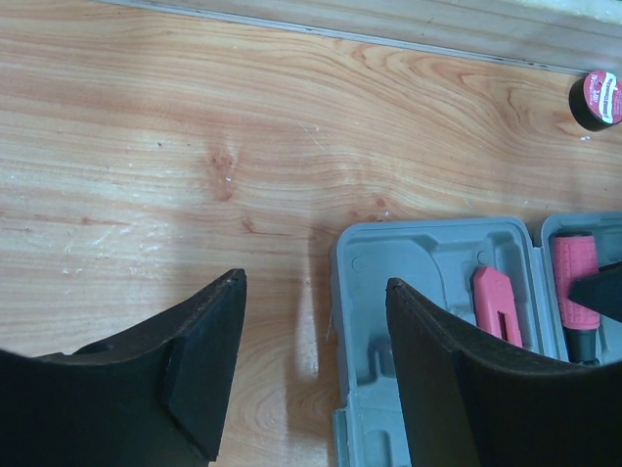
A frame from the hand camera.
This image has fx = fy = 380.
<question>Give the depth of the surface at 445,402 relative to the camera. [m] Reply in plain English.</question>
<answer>Maybe 0.078 metres.</answer>
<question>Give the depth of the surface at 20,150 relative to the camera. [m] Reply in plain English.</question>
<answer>Maybe 0.178 metres.</answer>
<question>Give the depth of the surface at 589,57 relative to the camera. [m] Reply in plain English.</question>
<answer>Maybe 0.262 metres.</answer>
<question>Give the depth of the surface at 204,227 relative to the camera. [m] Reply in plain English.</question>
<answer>Maybe 0.195 metres.</answer>
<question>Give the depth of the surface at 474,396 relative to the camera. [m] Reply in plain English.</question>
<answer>Maybe 0.063 metres.</answer>
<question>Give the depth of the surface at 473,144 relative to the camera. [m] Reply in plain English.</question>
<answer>Maybe 0.249 metres.</answer>
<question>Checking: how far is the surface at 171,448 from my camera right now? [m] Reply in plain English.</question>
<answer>Close to 0.078 metres.</answer>
